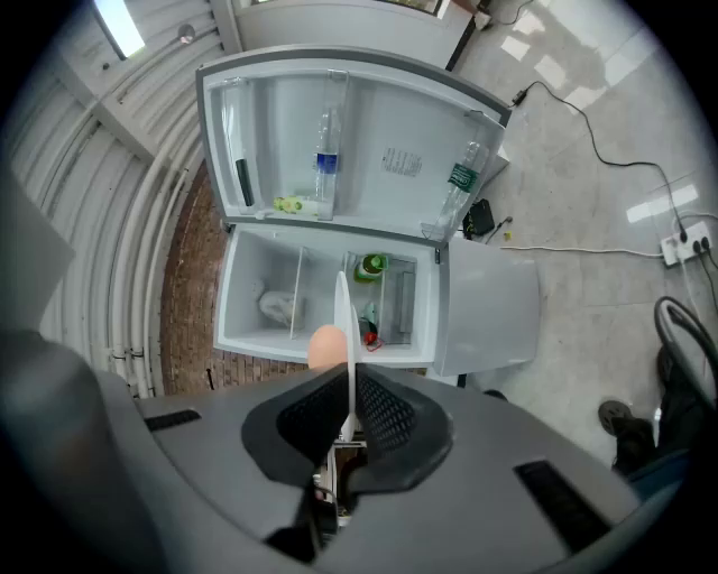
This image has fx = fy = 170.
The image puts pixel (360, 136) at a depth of 31.8 cm.
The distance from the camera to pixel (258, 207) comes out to 42.5 cm.
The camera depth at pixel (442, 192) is 41.5 cm.
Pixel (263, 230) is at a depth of 57.0 cm.
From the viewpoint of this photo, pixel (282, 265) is 93.8 cm away.
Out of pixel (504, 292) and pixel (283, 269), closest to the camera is pixel (504, 292).
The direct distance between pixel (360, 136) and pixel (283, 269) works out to 81.4 cm.
